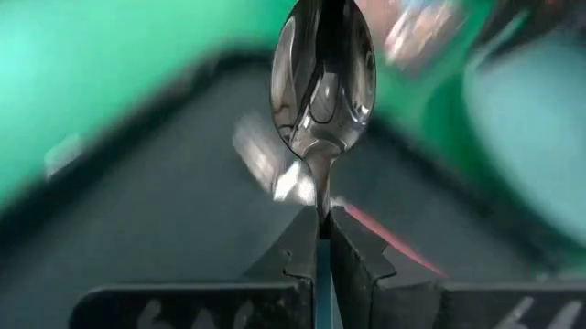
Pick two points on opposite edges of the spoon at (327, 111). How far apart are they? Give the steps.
Actual span ≈ 3.7 cm
Edge pixels: (272, 111), (371, 111)
Apparent span = 371 - 272 = 99 px
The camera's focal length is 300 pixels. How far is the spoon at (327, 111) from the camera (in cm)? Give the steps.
Depth = focal length × actual span / apparent span = 300 × 3.7 / 99 = 11.2 cm
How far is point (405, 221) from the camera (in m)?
0.241
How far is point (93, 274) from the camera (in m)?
0.176
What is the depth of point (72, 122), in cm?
21.4
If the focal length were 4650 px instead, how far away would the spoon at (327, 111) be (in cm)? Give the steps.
Depth = focal length × actual span / apparent span = 4650 × 3.7 / 99 = 173.8 cm
